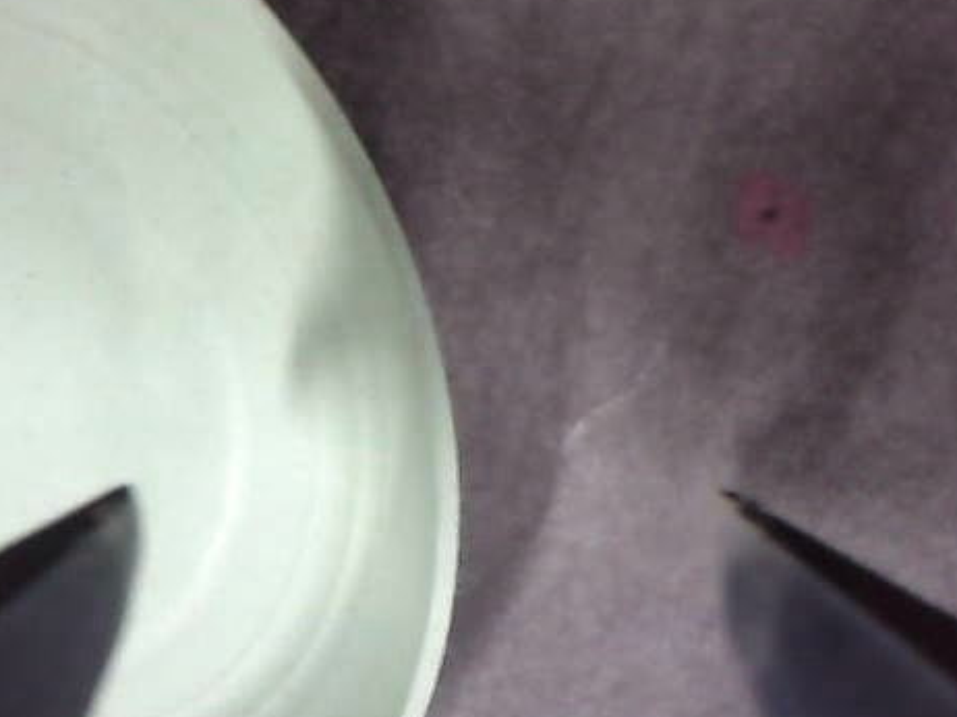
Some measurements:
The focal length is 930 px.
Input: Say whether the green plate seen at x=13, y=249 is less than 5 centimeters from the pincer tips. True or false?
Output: false
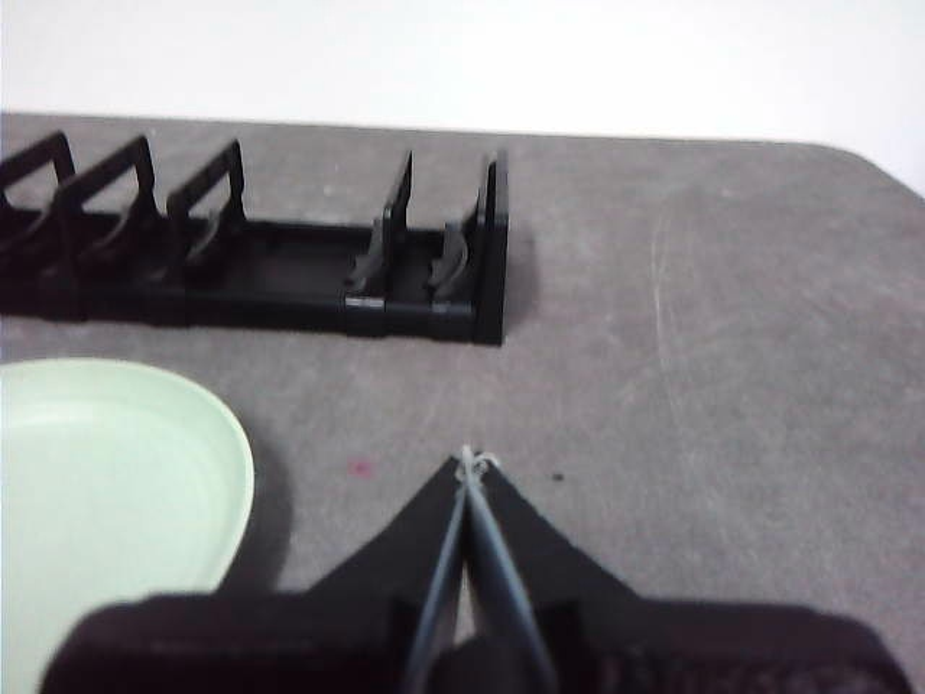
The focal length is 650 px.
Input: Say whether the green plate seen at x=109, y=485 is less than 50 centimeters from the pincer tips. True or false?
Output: true
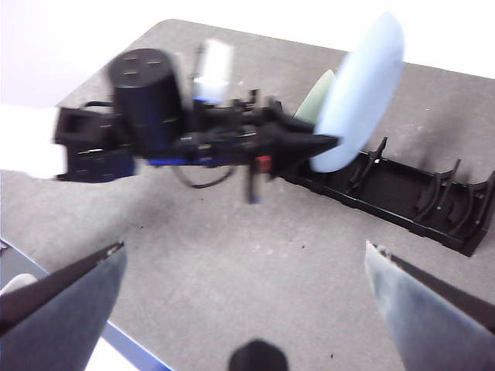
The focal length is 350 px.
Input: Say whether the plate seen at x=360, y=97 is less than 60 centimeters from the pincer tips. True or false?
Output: true
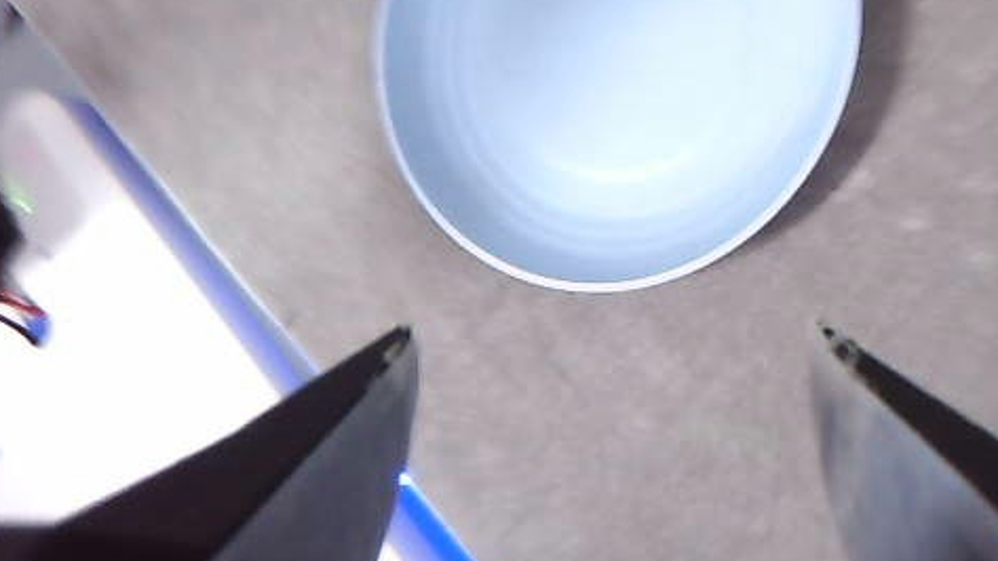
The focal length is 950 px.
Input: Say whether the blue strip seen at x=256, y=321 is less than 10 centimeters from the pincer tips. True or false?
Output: false
